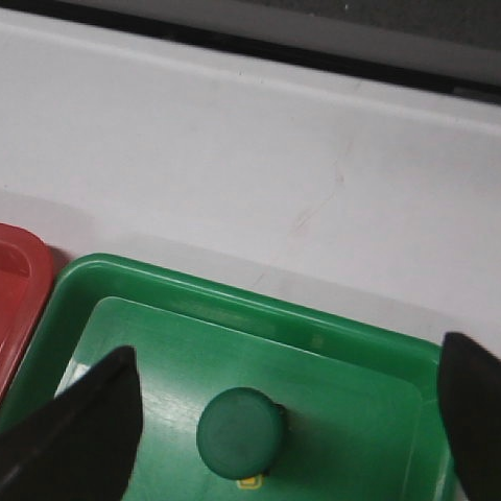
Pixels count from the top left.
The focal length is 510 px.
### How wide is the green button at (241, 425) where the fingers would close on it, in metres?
0.037 metres

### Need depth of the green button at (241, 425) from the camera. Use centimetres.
The green button at (241, 425) sits about 22.6 centimetres away.

